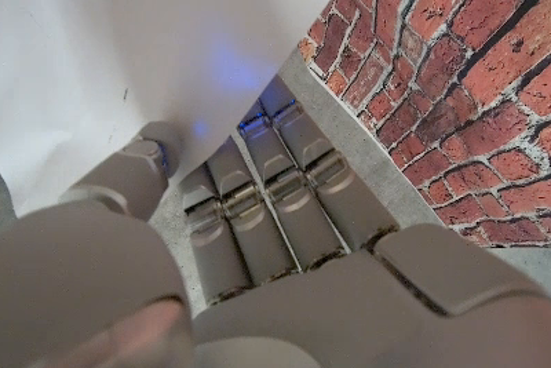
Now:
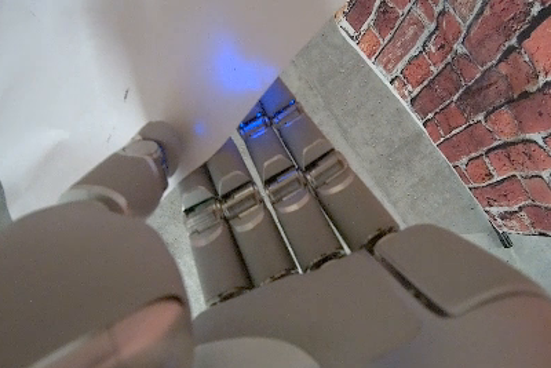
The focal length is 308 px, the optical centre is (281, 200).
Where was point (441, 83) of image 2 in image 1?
[401, 116]
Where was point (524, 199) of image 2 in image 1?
[479, 215]
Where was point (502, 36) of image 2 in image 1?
[445, 75]
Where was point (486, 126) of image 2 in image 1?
[442, 151]
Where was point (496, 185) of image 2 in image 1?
[455, 204]
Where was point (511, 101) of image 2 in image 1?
[459, 129]
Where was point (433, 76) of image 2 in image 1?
[393, 110]
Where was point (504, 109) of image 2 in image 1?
[455, 136]
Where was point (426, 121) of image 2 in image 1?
[391, 150]
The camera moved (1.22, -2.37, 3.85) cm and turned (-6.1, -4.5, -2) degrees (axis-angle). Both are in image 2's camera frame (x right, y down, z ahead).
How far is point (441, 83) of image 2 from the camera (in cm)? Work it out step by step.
Same point in image 1: (401, 116)
Lens distortion: small, but non-square pixels can throw off triangulation
Estimated depth ≈ 69.7 cm
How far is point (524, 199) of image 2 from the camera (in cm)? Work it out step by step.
Same point in image 1: (479, 215)
Lens distortion: small
Without the rotation = (479, 215) rotated by (6.1, 4.5, 2) degrees = (515, 190)
Disparity in x = 515 - 524 = -9 px, too small to triangulate
Estimated depth ≈ 64.7 cm
